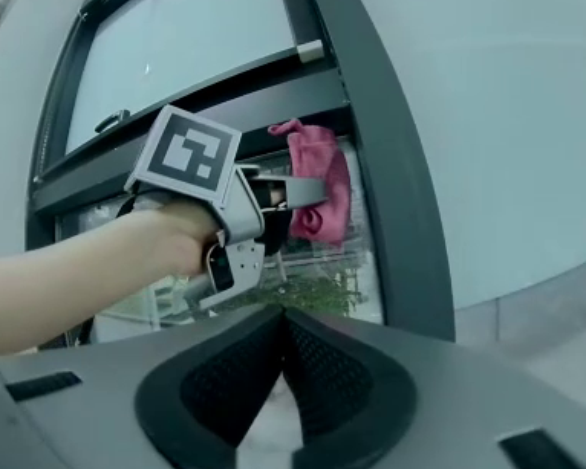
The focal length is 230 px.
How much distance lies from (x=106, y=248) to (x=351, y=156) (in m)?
0.317

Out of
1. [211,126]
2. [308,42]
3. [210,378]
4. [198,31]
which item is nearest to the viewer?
[210,378]

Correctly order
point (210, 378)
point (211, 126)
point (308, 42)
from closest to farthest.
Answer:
1. point (210, 378)
2. point (211, 126)
3. point (308, 42)

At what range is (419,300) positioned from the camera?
211mm

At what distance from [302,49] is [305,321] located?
0.316 m

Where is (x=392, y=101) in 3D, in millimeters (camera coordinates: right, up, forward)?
(110, 141, 212)

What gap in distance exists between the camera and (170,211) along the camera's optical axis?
0.573 feet

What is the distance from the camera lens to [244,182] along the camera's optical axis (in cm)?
18.9

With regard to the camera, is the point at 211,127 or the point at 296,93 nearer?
the point at 211,127

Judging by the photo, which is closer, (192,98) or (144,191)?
(144,191)

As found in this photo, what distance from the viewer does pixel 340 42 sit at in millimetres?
222

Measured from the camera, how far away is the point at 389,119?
0.214 m

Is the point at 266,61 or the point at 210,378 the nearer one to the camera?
the point at 210,378

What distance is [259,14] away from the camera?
1.128 ft

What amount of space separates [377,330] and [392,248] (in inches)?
5.82

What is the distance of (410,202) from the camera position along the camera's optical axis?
212mm

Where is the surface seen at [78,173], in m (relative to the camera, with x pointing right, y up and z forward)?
(-0.476, 0.117, 0.383)

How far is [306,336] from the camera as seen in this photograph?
9.3 cm

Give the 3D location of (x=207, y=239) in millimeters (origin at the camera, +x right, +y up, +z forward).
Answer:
(-75, -5, 196)

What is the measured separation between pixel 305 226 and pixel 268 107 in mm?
158

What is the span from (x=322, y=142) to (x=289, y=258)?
7.65 inches

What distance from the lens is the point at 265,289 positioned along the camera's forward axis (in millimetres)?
393

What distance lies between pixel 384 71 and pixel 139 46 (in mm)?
673
